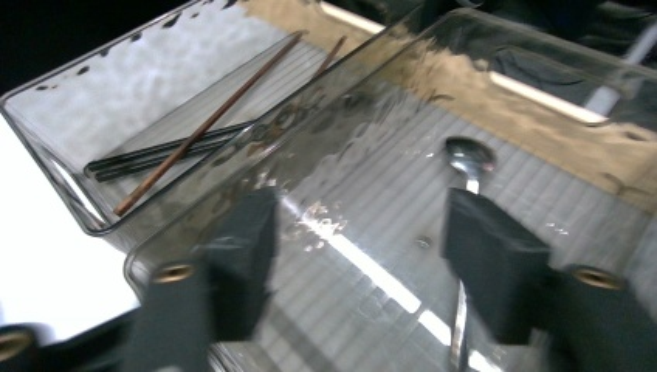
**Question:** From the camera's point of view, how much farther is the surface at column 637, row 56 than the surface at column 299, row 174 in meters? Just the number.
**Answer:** 0.951

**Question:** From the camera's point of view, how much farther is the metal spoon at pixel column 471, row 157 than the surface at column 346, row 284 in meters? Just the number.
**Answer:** 0.035

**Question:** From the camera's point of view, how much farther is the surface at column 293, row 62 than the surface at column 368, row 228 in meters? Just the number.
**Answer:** 0.111

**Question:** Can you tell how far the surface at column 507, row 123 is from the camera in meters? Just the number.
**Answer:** 0.256

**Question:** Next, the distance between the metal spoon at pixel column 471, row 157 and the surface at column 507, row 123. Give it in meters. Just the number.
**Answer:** 0.047

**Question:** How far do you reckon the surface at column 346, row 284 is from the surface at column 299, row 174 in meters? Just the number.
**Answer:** 0.074

